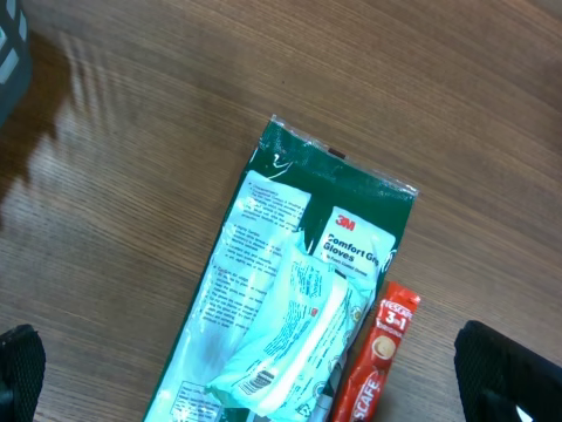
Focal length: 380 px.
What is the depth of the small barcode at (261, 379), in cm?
23.8
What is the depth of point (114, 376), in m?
0.264
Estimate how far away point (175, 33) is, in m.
0.307
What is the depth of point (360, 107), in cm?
33.1
